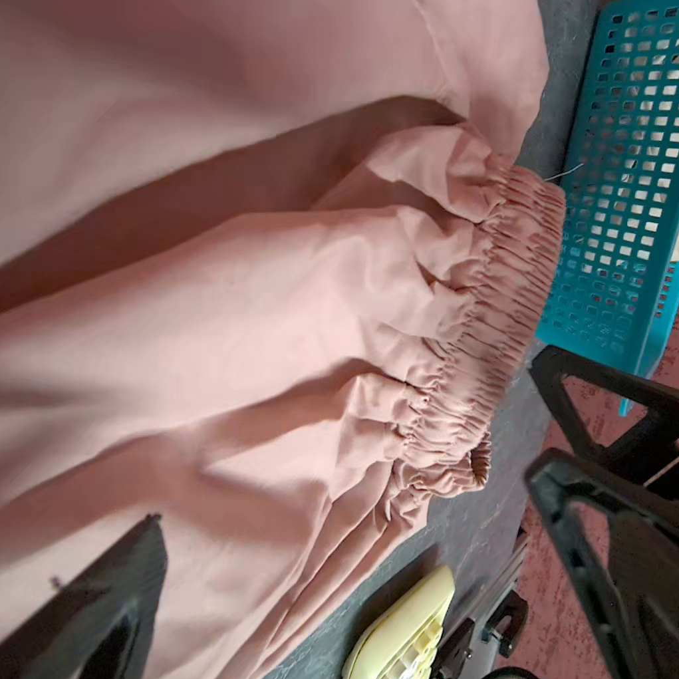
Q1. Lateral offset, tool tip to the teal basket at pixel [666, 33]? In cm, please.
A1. 21.7cm to the right

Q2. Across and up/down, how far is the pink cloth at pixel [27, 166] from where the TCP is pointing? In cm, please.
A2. 6.6cm to the left; 6.9cm up

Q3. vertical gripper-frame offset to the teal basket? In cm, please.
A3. 9.5cm up

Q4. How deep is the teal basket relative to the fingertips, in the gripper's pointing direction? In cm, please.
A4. roughly 32.1cm

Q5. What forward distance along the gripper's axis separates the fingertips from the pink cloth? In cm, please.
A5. roughly 2.3cm

